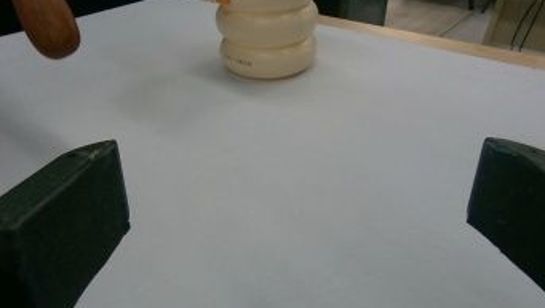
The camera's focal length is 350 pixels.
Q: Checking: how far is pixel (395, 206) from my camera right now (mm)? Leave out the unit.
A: 209
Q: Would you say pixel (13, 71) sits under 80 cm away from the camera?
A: Yes
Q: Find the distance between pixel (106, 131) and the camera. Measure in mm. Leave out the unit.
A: 288
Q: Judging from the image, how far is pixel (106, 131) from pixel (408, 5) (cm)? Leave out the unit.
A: 333.0
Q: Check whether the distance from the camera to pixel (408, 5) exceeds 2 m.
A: Yes
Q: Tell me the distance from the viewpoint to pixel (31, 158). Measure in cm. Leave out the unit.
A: 26.1
